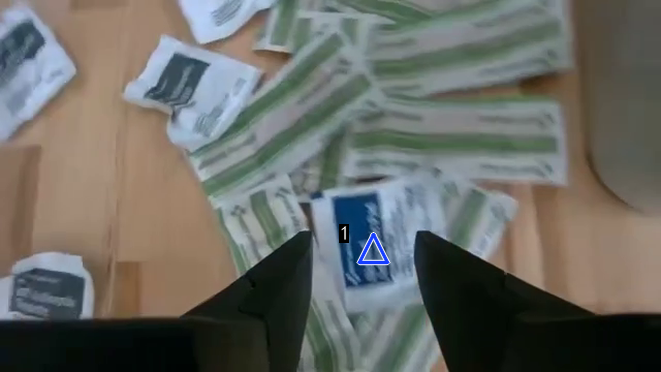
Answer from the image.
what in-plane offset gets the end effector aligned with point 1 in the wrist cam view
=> Right: 0.4 cm, down: 1.4 cm.
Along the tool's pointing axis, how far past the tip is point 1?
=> 2.0 cm.
